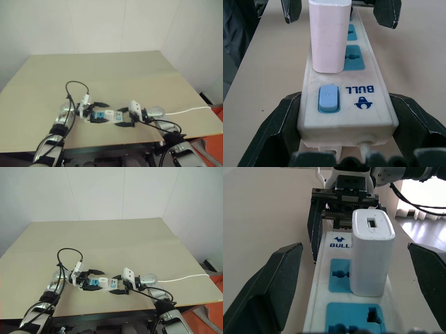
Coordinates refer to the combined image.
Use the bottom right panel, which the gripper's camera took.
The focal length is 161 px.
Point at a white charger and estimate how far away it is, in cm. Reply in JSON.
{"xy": [371, 256], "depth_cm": 9.3}
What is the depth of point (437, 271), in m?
0.073
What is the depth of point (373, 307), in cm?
10.0
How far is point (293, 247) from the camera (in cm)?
9.2
